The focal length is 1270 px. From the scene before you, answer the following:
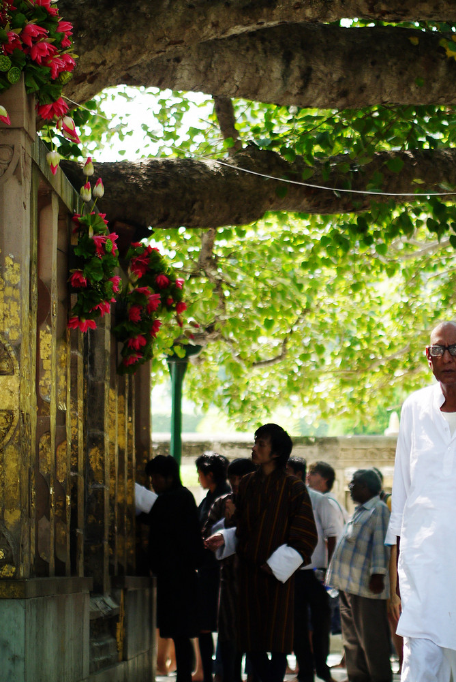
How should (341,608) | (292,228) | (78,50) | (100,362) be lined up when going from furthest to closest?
1. (292,228)
2. (341,608)
3. (100,362)
4. (78,50)

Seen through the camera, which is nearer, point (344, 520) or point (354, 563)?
point (354, 563)

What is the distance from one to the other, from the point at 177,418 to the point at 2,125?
12.5 m

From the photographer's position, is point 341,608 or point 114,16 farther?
point 341,608

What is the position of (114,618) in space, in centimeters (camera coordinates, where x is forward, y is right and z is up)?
(997, -88, -215)

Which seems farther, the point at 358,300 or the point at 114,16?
the point at 358,300

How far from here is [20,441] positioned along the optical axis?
6.42 meters

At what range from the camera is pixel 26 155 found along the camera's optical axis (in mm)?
6634

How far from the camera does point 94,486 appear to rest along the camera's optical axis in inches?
374

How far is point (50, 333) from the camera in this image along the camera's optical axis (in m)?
7.49

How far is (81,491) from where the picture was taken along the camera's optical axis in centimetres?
866

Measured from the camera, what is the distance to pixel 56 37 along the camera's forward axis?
6615mm

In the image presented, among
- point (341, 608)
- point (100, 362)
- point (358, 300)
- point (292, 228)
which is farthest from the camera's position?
point (358, 300)

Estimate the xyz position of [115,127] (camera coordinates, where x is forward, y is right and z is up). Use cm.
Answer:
(1679, -149, 283)

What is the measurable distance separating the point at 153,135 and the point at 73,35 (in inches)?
324

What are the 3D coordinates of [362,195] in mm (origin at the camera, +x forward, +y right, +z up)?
(13180, 1408, 1522)

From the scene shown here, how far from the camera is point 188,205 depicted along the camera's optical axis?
1202cm

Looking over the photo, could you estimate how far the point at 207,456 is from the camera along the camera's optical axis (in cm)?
1228

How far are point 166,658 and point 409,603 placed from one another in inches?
353

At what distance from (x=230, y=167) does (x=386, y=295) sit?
12.5 m

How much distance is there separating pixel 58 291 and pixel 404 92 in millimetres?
3909

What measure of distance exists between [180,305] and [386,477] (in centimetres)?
1293

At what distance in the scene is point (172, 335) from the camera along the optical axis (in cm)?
1755
